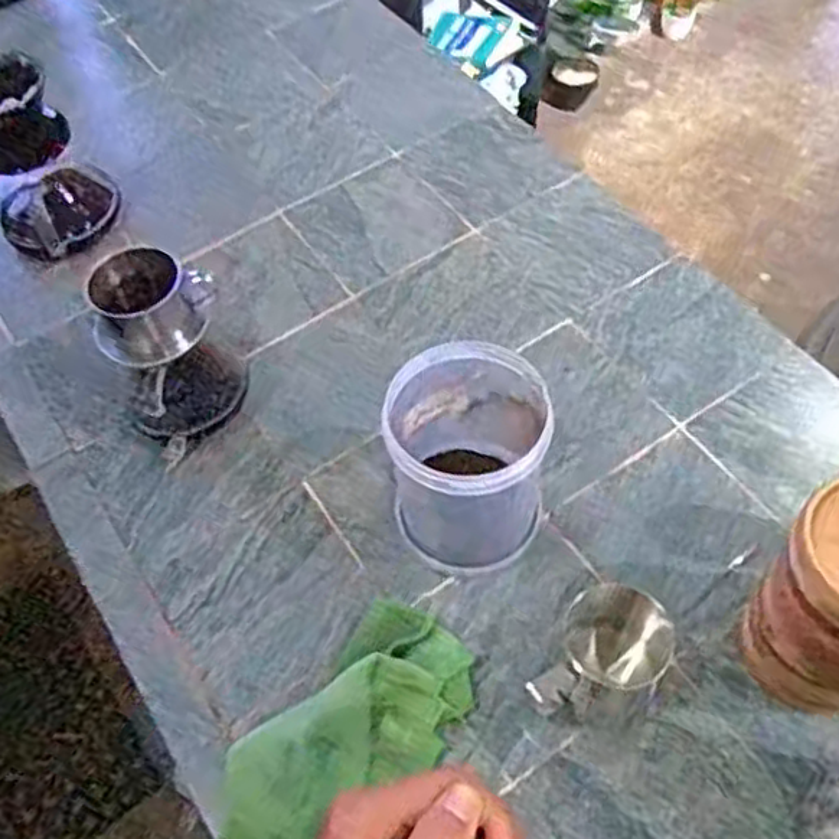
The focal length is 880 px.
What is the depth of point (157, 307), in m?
0.661
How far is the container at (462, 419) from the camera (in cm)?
66.4
